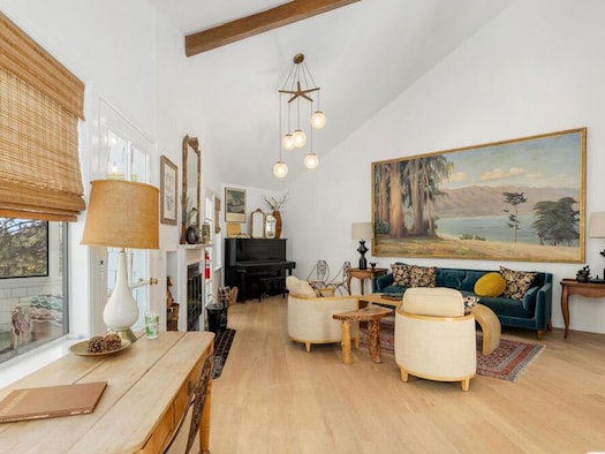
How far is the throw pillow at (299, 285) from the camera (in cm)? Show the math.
Opposite edges: (285, 282), (316, 295)
Physical size: about 38.2 cm
Size in the image = sqrt((316 - 285)^2 + (295 - 282)^2) = 34 px
Focal length: about 330 px
Depth = focal length * physical size / size in the image = 330 * 38.2 / 34 = 370.8 cm
